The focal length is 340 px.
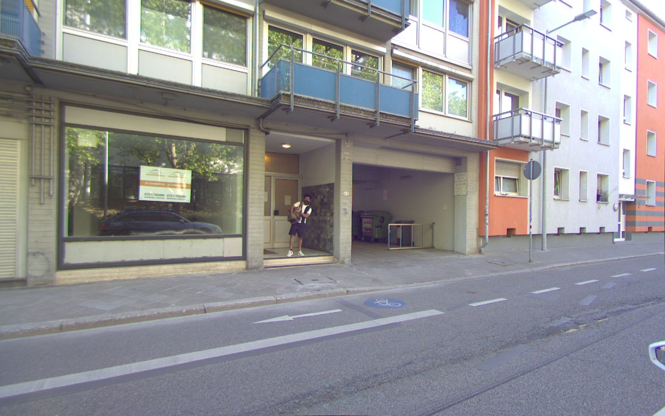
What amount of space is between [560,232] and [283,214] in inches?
502

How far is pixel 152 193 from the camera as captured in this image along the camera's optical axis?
734 centimetres

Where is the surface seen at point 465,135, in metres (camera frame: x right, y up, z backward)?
(4.10, 2.27, -10.70)

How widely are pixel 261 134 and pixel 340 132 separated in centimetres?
233

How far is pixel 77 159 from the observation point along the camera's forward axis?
1075 centimetres

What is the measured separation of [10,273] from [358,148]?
8.38m

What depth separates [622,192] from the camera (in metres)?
17.8

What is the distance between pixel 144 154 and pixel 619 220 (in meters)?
24.1

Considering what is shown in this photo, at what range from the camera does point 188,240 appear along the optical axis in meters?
7.66

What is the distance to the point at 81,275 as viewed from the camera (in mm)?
6639

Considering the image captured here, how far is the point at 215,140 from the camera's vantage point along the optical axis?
7932 mm

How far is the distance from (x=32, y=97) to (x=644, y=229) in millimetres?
27817

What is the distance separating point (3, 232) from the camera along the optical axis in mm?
6090

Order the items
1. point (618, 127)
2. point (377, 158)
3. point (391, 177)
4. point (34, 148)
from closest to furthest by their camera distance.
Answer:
point (34, 148) < point (377, 158) < point (391, 177) < point (618, 127)

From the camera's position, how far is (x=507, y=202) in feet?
43.2

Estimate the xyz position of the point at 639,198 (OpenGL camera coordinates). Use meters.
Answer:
(17.30, 0.65, -19.38)

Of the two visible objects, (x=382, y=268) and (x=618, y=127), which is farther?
(x=618, y=127)

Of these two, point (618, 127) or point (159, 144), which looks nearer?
point (159, 144)

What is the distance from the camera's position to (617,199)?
18924 mm

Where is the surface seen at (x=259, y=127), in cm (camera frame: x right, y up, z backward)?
(-181, 191, -820)

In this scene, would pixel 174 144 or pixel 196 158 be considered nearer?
pixel 174 144

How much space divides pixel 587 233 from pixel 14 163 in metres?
21.1

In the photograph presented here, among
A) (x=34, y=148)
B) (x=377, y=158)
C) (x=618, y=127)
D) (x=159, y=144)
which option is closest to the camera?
(x=34, y=148)
